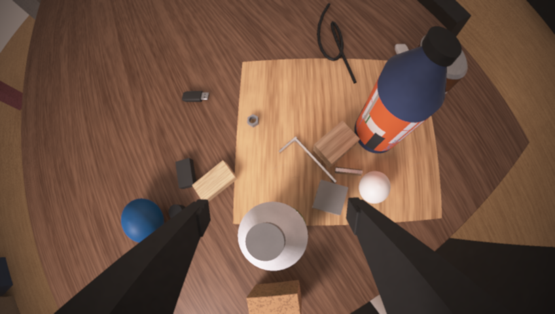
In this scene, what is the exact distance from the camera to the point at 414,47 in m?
0.372

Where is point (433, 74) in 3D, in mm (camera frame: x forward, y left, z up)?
(161, -123, 65)

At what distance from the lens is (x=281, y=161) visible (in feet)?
1.148

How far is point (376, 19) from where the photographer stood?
39.3cm

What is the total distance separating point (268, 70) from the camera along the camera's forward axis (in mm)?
386

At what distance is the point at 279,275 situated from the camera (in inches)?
12.41

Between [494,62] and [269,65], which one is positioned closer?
[269,65]

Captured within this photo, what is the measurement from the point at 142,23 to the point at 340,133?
509 millimetres

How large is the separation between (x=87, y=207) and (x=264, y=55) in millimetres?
436

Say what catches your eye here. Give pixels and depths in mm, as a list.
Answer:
- bottle [271,237]: 179 mm
- box [275,298]: 253 mm
- block [336,144]: 315 mm
- hex key [309,155]: 343 mm
- cube [330,197]: 296 mm
- ball [374,187]: 287 mm

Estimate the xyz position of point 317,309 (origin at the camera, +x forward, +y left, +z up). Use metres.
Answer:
(0.298, -0.056, -0.214)

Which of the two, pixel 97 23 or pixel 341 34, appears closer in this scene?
pixel 341 34

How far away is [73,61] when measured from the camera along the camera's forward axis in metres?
0.473

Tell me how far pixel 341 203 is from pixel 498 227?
1252 millimetres

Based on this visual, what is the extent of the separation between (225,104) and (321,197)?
0.209m

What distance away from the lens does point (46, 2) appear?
25.54 inches

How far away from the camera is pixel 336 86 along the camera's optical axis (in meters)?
0.368

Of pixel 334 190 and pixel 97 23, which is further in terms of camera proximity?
pixel 97 23
